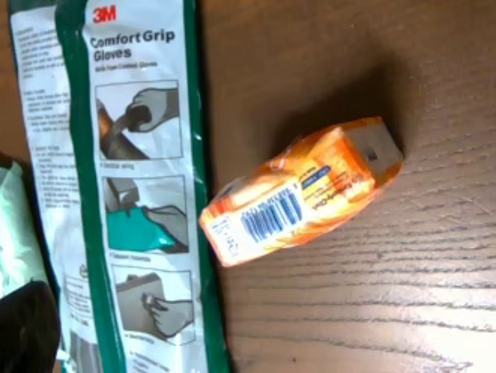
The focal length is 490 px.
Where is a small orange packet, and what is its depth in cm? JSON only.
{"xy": [307, 190], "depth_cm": 17.3}
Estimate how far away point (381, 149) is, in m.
0.186
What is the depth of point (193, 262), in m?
0.245
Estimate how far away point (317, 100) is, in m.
0.223
